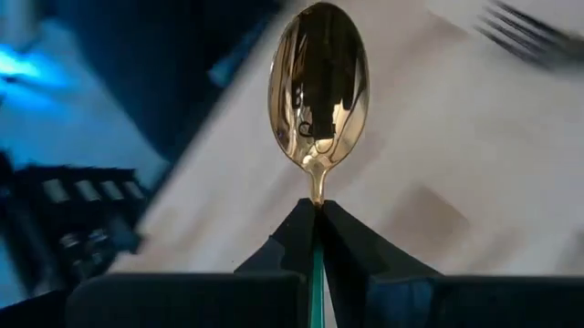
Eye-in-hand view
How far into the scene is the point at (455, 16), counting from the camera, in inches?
approximately 8.5 in
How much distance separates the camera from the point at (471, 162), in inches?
approximately 8.2 in
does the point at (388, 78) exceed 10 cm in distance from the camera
yes
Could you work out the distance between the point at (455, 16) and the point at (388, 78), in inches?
approximately 2.5 in
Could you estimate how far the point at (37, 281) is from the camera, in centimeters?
approximately 38.1 cm
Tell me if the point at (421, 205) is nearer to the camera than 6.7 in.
no
